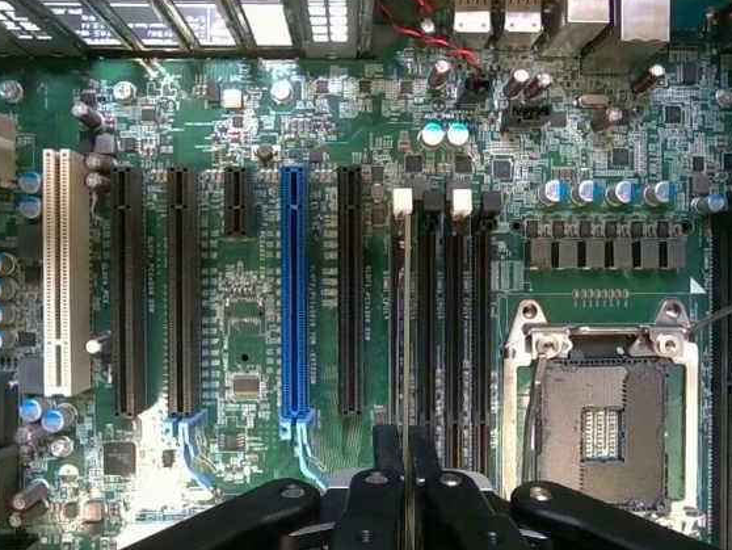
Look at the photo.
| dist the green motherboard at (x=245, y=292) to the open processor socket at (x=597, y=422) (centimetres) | 14.2 |
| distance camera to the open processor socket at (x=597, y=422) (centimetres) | 19.5 |
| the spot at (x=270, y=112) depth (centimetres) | 19.3 |
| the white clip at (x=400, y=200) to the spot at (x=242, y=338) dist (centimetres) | 7.8 |
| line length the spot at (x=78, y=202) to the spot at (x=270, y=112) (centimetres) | 7.6 |
